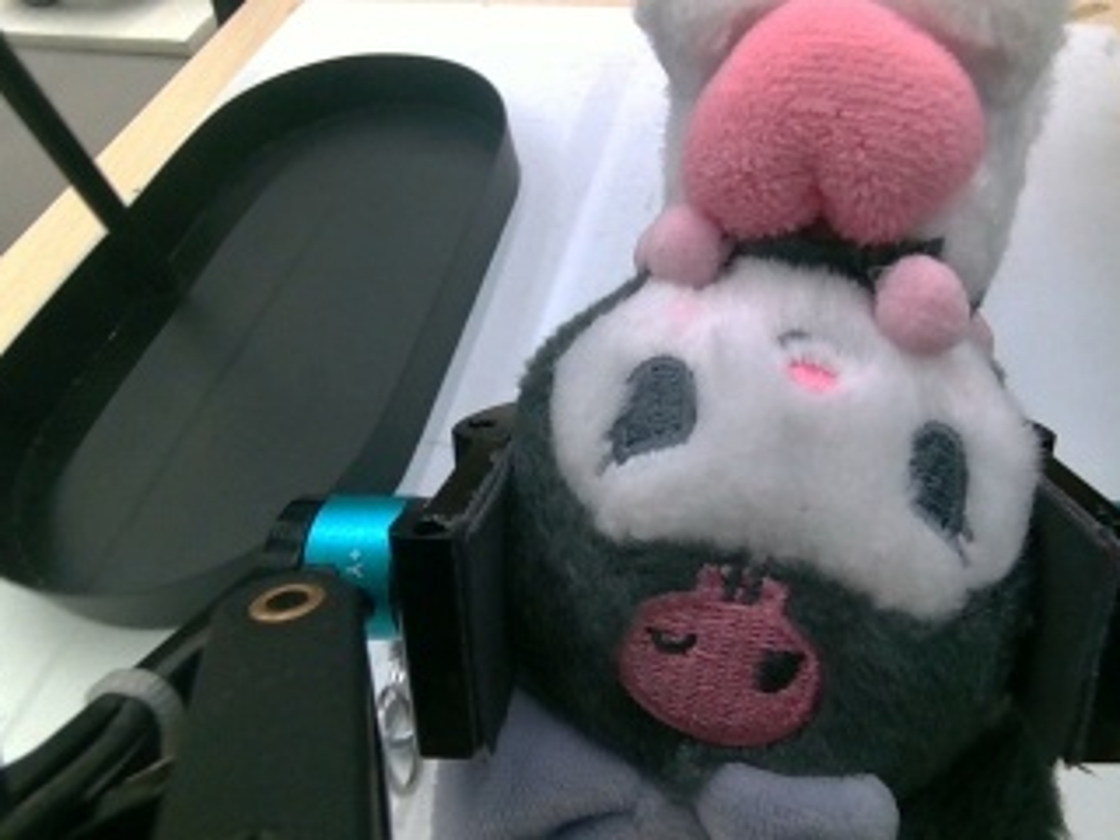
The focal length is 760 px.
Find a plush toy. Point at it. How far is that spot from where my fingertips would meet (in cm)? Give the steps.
Where the fingertips would meet: at (733, 470), depth: about 11.4 cm
Plush toy: at (775, 449), depth: about 6.1 cm
Ahead = object depth - fingertip depth = 6.1 - 11.4 = -5.3 cm
Right of the fingertips: about -0.1 cm
Down from the fingertips: about -0.5 cm
Total distance = sqrt(ahead^2 + right^2 + down^2) = sqrt((-5.3)^2 + (-0.1)^2 + (-0.5)^2) = 5.3 cm
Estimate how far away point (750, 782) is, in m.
0.06
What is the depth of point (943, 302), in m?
0.06
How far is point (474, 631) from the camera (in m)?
0.07
